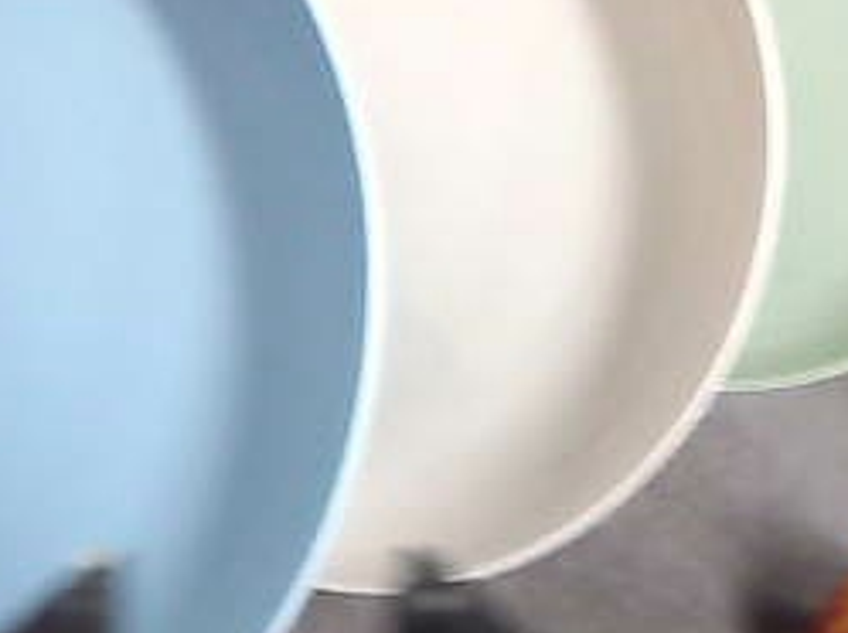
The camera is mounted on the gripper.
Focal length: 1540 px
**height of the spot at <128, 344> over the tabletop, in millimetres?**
111 mm.

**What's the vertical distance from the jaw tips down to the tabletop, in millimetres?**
223 mm.

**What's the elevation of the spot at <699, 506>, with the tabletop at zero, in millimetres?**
0 mm.

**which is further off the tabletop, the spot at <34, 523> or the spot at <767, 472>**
The spot at <34, 523>.

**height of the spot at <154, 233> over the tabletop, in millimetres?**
125 mm.

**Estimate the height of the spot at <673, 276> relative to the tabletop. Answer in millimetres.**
131 mm.

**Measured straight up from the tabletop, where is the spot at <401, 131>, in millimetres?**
101 mm.

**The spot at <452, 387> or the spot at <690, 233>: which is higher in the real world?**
The spot at <690, 233>.

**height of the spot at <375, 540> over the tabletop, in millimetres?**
52 mm.

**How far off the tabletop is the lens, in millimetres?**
334 mm.

